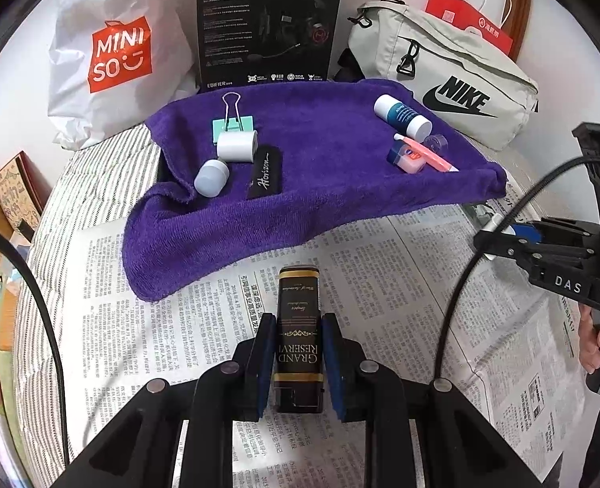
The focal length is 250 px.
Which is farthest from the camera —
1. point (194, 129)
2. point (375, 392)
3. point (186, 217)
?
point (194, 129)

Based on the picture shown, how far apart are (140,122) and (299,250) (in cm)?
31.3

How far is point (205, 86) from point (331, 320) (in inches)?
15.12

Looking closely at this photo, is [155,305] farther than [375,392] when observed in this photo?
Yes

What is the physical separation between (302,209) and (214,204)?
73 mm

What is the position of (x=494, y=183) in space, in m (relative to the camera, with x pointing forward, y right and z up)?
(0.212, 0.226, 0.074)

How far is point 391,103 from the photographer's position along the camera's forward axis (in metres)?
0.262

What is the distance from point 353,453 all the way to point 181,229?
15.4 cm

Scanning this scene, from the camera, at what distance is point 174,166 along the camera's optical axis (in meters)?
0.170

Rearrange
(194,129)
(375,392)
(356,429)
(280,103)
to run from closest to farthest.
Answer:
(375,392) < (356,429) < (194,129) < (280,103)

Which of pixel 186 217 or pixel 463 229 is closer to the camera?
pixel 186 217

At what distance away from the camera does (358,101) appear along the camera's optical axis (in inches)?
11.69

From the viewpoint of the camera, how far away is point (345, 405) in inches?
2.49

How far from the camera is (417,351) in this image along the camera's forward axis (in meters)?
0.128

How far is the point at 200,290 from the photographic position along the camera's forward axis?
0.470ft

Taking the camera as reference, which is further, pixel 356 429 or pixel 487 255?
pixel 487 255

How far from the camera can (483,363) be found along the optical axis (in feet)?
0.393

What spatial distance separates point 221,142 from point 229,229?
0.310 ft

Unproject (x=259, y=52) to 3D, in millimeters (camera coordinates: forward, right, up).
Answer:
(286, -60, 295)

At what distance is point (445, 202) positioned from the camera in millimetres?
206

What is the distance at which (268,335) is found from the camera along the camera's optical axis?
98mm

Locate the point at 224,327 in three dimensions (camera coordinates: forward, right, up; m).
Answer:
(0.131, -0.044, -0.048)

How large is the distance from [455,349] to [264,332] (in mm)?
127
